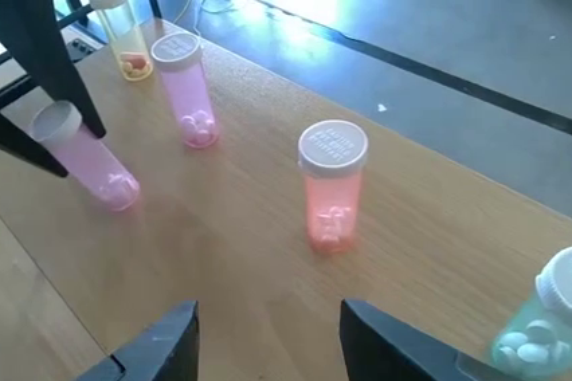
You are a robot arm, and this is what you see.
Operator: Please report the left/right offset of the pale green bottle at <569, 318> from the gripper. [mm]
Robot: Roughly 82 mm to the right for the pale green bottle at <569, 318>.
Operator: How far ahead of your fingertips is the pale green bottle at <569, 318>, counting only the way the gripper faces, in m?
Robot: Estimated 0.01 m.
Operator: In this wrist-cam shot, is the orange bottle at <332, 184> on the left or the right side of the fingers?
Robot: It's right for the orange bottle at <332, 184>.
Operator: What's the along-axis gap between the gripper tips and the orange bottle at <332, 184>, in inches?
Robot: Looks like 3 in.
